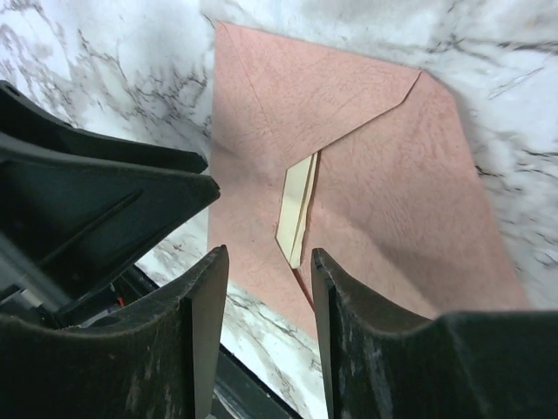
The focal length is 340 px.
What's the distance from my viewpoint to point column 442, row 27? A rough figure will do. Approximately 11 centimetres.
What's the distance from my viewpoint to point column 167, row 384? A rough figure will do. Approximately 8 centimetres.
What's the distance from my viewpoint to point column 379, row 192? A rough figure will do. Approximately 15 centimetres.
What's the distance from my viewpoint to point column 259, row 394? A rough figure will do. Approximately 30 centimetres.
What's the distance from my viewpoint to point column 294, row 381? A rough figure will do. Approximately 26 centimetres.
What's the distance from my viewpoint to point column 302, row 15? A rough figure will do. Approximately 14 centimetres.
